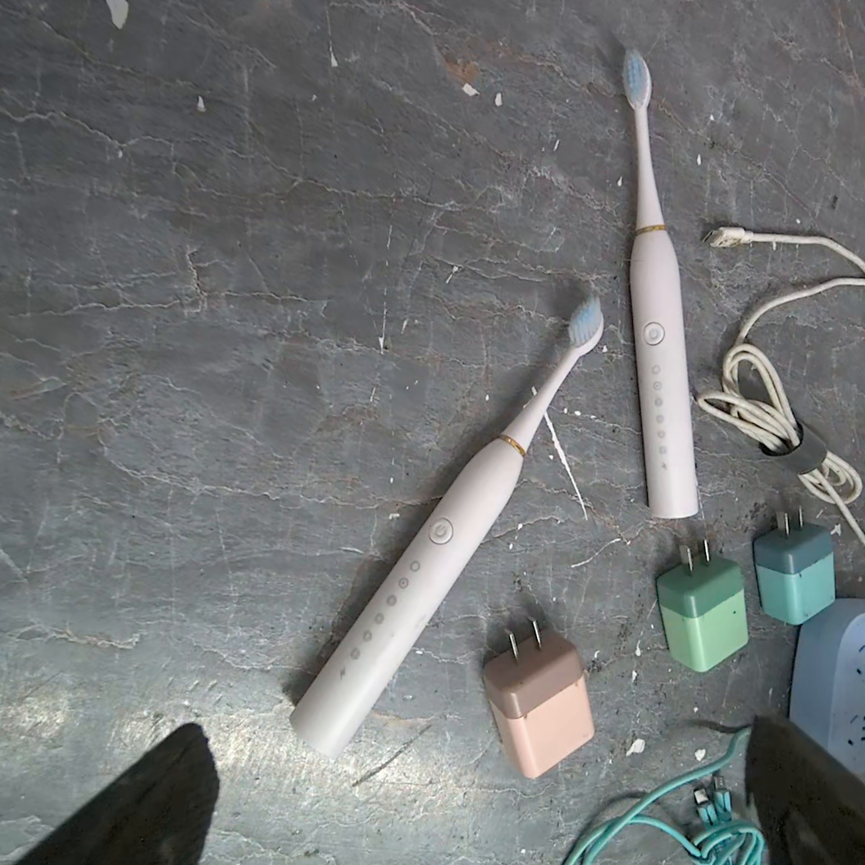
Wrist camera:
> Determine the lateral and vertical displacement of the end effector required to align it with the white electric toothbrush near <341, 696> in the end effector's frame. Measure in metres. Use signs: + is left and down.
[0.054, 0.084]
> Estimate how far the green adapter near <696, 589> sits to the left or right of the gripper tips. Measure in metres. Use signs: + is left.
-0.110
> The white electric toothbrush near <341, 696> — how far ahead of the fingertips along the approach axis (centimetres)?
8.3
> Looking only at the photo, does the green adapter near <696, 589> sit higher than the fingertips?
yes
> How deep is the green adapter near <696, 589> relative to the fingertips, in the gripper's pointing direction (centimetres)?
16.0
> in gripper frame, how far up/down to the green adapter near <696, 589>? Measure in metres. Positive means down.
0.101
